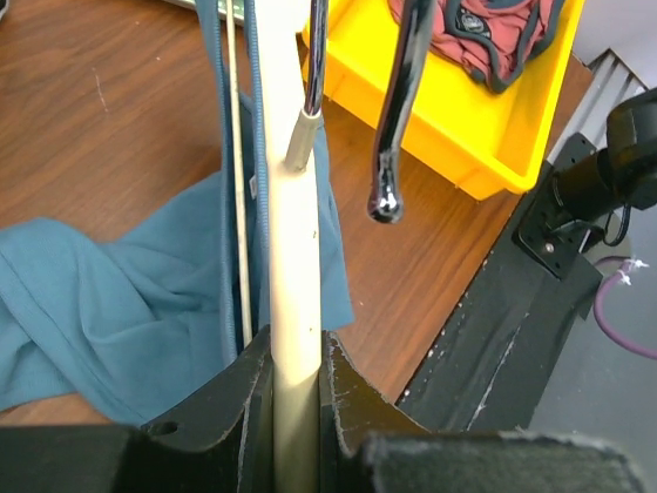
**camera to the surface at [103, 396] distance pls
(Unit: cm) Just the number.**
27.5

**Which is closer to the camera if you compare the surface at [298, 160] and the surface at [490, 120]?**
surface at [298, 160]

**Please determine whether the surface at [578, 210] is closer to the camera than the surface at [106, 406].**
No

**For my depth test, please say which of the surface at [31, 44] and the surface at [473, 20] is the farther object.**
surface at [473, 20]

